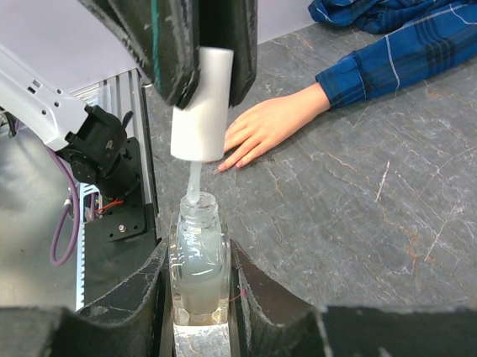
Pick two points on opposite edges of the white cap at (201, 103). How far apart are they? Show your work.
Real size ≈ 3.0 cm
Endpoints: (195, 160), (207, 47)
Size in pixels = √((207 − 195)² + (160 − 47)²) = 114 px
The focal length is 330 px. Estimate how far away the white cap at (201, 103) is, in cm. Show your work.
Distance from the camera = focal length × real size / size in pixels = 330 × 3.0 / 114 = 8.7 cm
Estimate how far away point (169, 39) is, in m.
0.079
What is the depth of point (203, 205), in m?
0.106
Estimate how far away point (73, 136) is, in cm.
40.1
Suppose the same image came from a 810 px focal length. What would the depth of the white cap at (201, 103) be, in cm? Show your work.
Distance from the camera = focal length × real size / size in pixels = 810 × 3.0 / 114 = 21.3 cm
